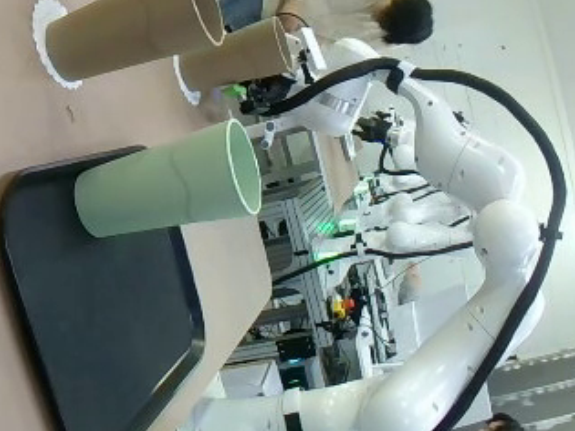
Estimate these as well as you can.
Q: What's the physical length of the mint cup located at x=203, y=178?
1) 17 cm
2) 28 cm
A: 1) 17 cm
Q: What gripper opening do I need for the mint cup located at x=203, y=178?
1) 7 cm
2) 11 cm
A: 1) 7 cm
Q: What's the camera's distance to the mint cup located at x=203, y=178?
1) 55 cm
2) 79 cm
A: 1) 55 cm
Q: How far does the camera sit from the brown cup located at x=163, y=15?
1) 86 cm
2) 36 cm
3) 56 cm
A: 3) 56 cm
